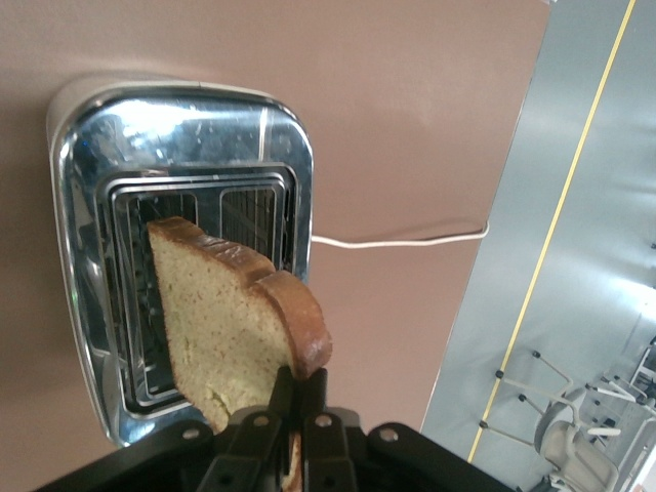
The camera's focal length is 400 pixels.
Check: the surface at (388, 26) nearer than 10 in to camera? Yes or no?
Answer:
No
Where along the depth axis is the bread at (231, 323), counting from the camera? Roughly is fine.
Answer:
7 in
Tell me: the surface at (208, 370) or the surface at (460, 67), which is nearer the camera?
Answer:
The surface at (208, 370)
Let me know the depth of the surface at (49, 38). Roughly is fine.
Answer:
12 in
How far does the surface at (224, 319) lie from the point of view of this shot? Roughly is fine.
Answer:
7 in
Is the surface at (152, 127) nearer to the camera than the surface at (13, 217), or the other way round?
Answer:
The surface at (152, 127)
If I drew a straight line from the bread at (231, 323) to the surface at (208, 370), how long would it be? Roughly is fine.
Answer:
2 in
